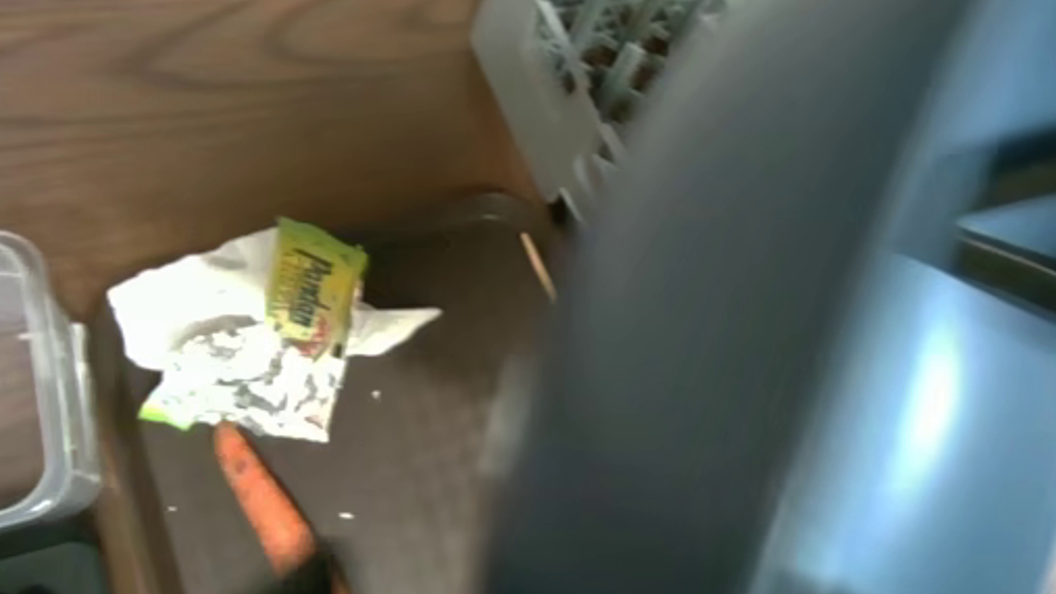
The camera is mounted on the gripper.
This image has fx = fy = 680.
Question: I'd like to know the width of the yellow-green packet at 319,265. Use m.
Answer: 0.049 meters.

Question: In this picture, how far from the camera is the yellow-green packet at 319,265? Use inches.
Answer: 14.7 inches.

